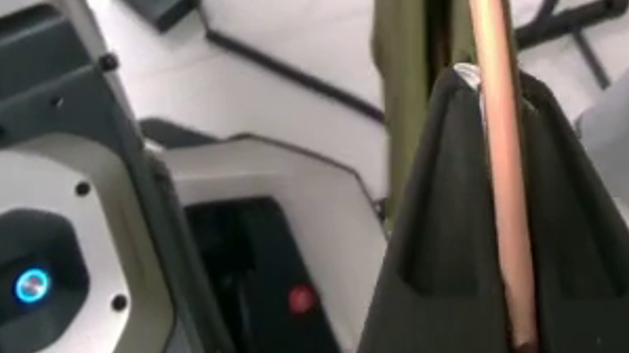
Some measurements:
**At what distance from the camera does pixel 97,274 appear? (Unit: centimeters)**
around 35.0 centimeters

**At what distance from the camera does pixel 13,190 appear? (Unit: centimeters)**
around 36.6 centimeters

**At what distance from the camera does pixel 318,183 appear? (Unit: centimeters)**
around 86.3 centimeters

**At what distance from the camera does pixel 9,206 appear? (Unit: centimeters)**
around 36.5 centimeters

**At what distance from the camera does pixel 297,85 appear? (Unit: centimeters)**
around 115.8 centimeters

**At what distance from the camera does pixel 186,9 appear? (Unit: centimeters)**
around 118.4 centimeters

